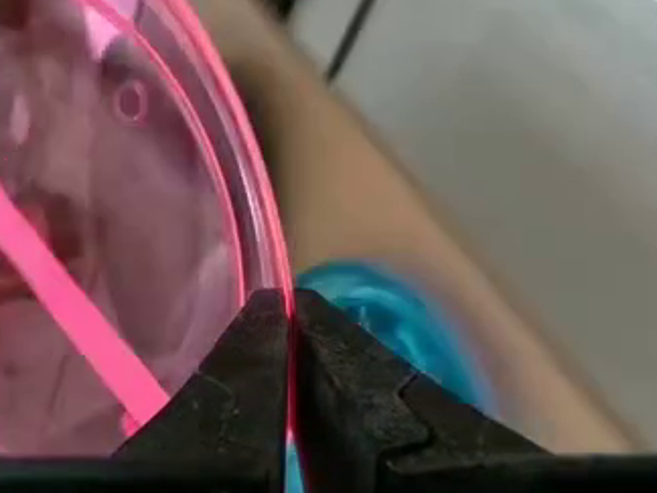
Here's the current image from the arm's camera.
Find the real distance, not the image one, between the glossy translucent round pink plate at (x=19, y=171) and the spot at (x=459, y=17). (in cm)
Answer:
34.5 centimetres
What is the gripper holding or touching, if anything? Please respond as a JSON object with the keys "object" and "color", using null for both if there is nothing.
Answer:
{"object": "translucent round plate", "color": "pink"}
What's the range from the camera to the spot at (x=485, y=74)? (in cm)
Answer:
41.5 centimetres
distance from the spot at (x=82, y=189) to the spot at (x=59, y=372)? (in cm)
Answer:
4.5 centimetres
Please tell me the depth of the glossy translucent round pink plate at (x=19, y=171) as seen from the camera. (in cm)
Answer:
14.7 centimetres
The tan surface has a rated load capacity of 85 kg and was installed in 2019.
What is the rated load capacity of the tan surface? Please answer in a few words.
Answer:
85 kg
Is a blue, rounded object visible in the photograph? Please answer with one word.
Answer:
Yes
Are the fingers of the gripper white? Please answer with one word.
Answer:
No
